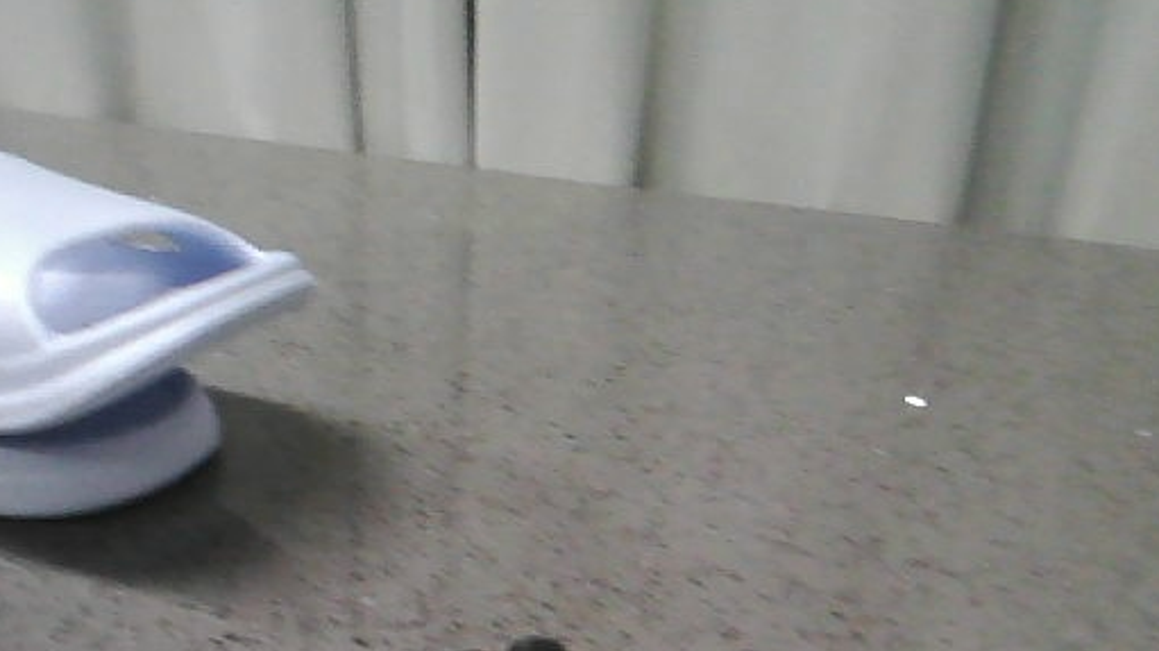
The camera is 184 mm above the countertop.
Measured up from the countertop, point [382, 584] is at 0 mm.
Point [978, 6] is 100 mm above the countertop.
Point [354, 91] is 33 mm above the countertop.
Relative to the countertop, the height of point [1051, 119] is 52 mm.
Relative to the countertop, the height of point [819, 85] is 59 mm.
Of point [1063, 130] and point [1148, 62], point [1063, 130] is lower.
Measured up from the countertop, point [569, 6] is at 89 mm.
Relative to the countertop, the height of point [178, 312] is 79 mm.
